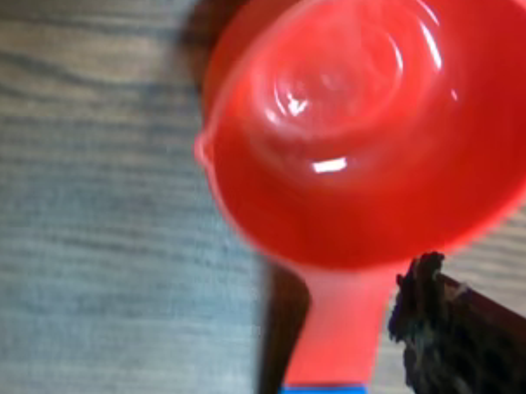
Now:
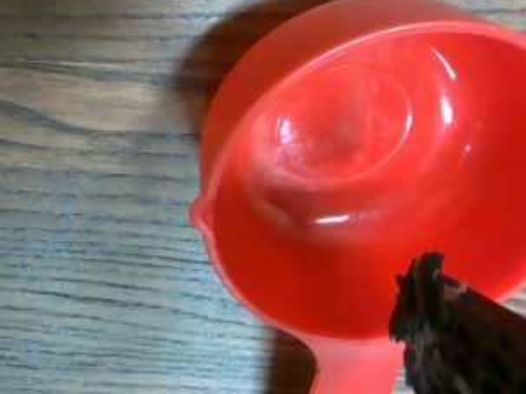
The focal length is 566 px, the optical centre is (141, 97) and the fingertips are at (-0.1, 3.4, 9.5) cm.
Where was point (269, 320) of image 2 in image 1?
[269, 255]
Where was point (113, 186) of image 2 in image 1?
[122, 136]
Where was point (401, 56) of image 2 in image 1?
[389, 6]
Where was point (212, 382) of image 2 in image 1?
[214, 323]
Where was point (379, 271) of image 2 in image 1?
[373, 212]
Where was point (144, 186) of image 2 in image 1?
[150, 136]
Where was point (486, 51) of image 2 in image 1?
out of view
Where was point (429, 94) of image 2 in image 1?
[416, 43]
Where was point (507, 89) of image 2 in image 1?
[487, 35]
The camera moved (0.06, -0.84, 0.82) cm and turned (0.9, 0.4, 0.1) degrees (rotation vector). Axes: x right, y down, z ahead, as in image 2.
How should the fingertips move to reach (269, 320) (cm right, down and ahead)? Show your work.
Match in image 1: (269, 255)
Lens distortion: small
Corrected for the turn = (269, 255) rotated by (-0.9, -0.4, -0.1) degrees = (266, 264)
Shift in y = 264 - 320 = -56 px
Pixels from centre = 264 - 97 = 167 px
Depth = (focal length * move down - pixels from centre * move ahead) / shift = (566 * (-0.84) - 167 * 0.82) / (-56) = (-475.44 - 136.94) / (-56) = -612.38 / (-56) = 10.9 cm
Right of the camera = (x - centre x) * depth / focal length = (269 - 141) * 10.9 / 566 = 2.5 cm
Down from the camera = (y - centre y) * depth / focal length = (320 - 97) * 10.9 / 566 = 4.3 cm
From the fingertips = (right, down, depth) - fingertips = (2.5, 4.3, 10.9) - (-0.1, 3.4, 9.5) = (2.6, 0.9, 1.4) cm
Is that point where the fingertips would close? maybe
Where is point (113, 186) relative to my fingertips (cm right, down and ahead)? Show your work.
Match in image 1: (122, 136)
Lens distortion: small
Corrected for the turn = (122, 136) rotated by (-0.9, -0.4, -0.1) degrees = (118, 145)
Shift in y = 145 - 186 = -41 px
Pixels from centre = 145 - 97 = 48 px
Depth = (focal length * move down - pixels from centre * move ahead) / shift = (566 * (-0.84) - 48 * 0.82) / (-41) = (-475.44 - 39.36) / (-41) = -514.8 / (-41) = 12.6 cm
Right of the camera = (x - centre x) * depth / focal length = (113 - 141) * 12.6 / 566 = -0.6 cm
Down from the camera = (y - centre y) * depth / focal length = (186 - 97) * 12.6 / 566 = 2.0 cm
From the fingertips = (right, down, depth) - fingertips = (-0.6, 2.0, 12.6) - (-0.1, 3.4, 9.5) = (-0.5, -1.4, 3.1) cm
Is that point where the fingertips would close? no
